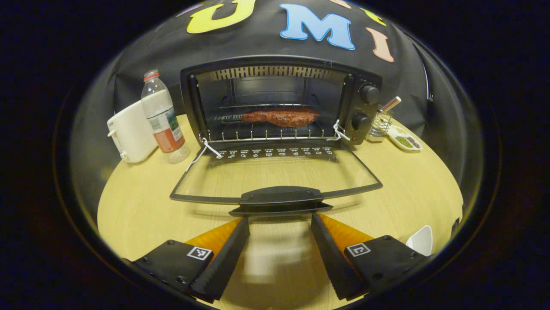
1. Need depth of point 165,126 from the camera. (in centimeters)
That's 20.3 centimeters.
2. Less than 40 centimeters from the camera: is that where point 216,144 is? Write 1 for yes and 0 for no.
1
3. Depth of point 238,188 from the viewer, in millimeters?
Maybe 210 millimeters.
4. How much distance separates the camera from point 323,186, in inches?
It's about 8.2 inches away.
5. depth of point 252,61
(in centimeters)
Approximately 14.6 centimeters.
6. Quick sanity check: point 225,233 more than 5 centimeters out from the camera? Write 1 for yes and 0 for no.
1
